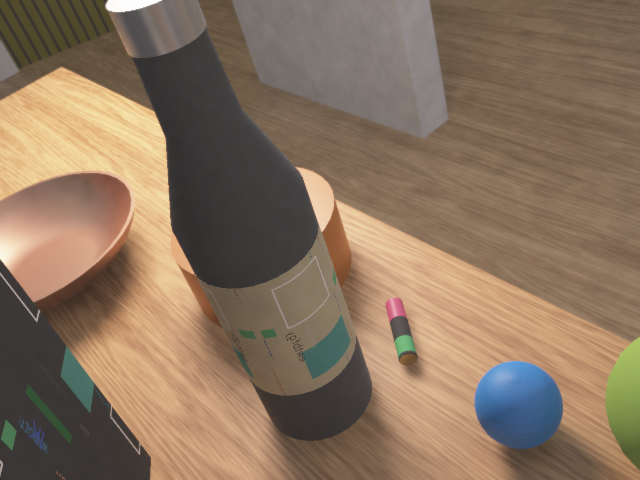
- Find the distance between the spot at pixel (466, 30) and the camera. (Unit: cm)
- ~235.7 cm
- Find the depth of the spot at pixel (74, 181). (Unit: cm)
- ~57.2 cm
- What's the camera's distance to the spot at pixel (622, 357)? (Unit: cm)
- ~29.0 cm
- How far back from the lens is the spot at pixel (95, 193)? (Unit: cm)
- ~56.6 cm
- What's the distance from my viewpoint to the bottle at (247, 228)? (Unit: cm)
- ~26.9 cm
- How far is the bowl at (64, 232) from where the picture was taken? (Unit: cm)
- ~56.6 cm
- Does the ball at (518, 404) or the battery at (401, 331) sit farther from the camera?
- the battery
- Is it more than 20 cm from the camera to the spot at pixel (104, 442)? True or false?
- true
